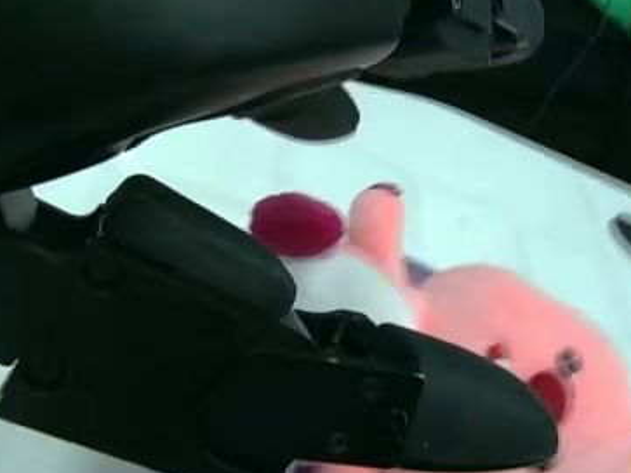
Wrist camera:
| estimated depth of the surface at (x=153, y=303) | 87 mm |
| the surface at (x=579, y=98) to the surface at (x=499, y=249) dist | 452 mm |
| depth of the surface at (x=14, y=268) | 81 mm |
